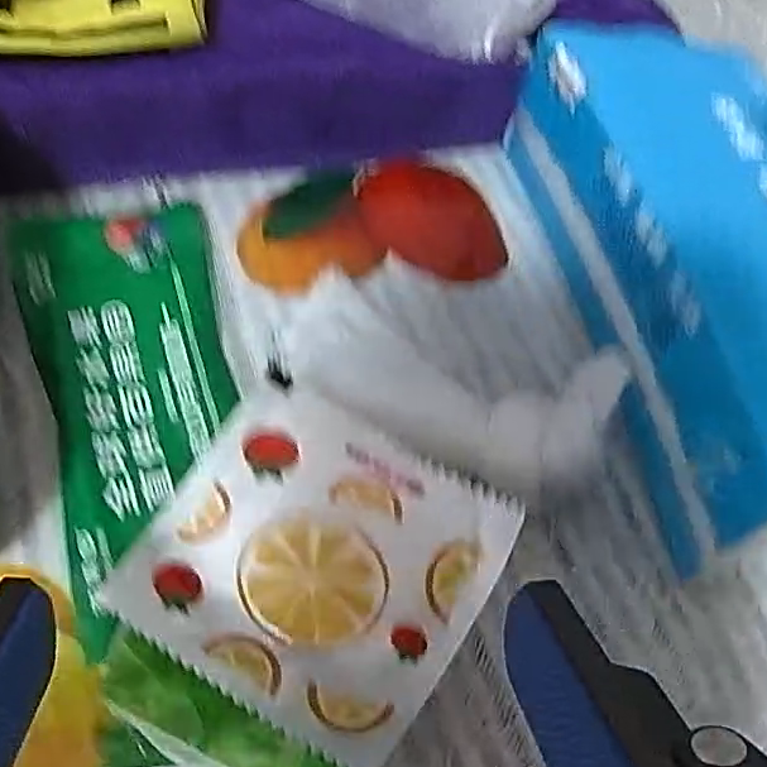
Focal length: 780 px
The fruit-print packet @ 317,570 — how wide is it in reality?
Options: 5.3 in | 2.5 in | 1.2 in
2.5 in
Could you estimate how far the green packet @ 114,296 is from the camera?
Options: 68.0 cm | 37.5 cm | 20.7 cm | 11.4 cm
20.7 cm
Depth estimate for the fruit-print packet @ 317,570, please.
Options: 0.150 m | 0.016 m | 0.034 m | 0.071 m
0.150 m
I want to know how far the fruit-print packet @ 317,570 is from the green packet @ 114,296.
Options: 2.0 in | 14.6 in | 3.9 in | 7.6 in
3.9 in
